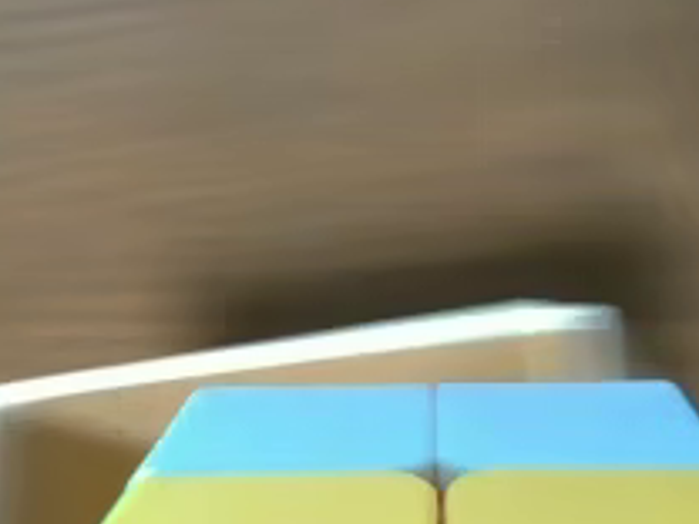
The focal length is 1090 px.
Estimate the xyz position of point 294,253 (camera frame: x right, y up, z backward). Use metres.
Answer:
(-0.020, 0.002, -0.414)

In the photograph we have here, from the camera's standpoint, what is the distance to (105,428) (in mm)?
330

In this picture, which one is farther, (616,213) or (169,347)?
(169,347)

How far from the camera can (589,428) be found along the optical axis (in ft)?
0.324

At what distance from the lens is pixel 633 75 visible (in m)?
0.376

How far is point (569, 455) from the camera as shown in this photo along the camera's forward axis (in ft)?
0.302

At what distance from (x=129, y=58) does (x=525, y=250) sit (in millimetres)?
203

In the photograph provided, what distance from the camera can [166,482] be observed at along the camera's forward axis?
0.292 feet

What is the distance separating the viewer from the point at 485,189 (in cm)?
38.7

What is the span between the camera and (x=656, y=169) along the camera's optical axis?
362mm

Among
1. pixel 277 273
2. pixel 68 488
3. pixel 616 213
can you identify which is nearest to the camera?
pixel 68 488

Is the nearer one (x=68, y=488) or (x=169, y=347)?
(x=68, y=488)

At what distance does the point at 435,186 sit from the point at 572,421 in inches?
11.76

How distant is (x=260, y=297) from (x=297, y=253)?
22 mm

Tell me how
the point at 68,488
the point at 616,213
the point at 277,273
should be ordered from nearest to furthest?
the point at 68,488 → the point at 616,213 → the point at 277,273

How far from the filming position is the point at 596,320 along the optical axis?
355mm

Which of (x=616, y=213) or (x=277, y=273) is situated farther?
(x=277, y=273)

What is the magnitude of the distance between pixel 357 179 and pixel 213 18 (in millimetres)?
105

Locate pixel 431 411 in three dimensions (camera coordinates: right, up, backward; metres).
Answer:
(0.008, -0.015, -0.106)

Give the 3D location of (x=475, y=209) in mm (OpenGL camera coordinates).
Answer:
(45, 18, -387)

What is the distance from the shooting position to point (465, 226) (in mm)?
387

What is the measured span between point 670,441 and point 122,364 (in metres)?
0.359

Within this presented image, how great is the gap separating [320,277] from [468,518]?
1.073ft
